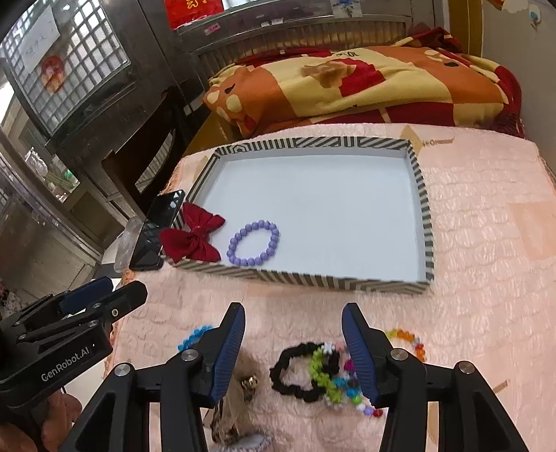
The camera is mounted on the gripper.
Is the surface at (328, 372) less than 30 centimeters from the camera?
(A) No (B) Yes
B
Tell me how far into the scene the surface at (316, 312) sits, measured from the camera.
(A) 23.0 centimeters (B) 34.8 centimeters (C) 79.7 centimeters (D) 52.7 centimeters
A
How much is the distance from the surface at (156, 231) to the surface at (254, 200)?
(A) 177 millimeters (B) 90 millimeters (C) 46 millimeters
A
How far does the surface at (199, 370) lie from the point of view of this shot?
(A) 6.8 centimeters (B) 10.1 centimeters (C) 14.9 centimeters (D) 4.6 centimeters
A
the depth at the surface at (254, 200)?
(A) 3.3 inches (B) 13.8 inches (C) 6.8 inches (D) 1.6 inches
B
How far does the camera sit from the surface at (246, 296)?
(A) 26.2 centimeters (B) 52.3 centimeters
A
